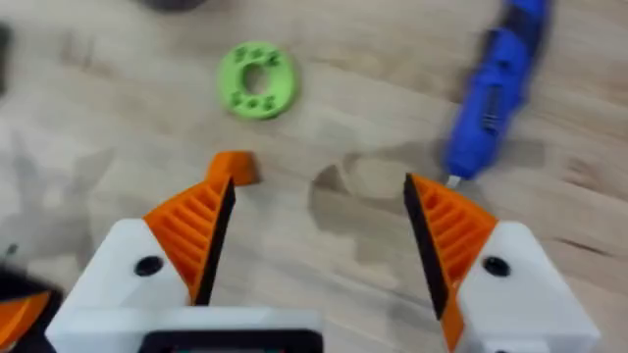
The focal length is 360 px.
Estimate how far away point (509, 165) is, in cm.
38.7
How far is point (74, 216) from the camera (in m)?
0.462
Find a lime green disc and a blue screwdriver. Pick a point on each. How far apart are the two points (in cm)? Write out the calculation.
Lime green disc: at (262, 106), depth ≈ 40.1 cm
Blue screwdriver: at (497, 83), depth ≈ 34.8 cm
Offset in the image plane ≈ 23.7 cm
Depth offset = 40.1 − 34.8 = 5.3 cm
Total distance = √(offset in the image plane² + depth offset²) = √(23.7² + 5.3²) = 24.3 cm
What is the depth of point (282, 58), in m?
0.398
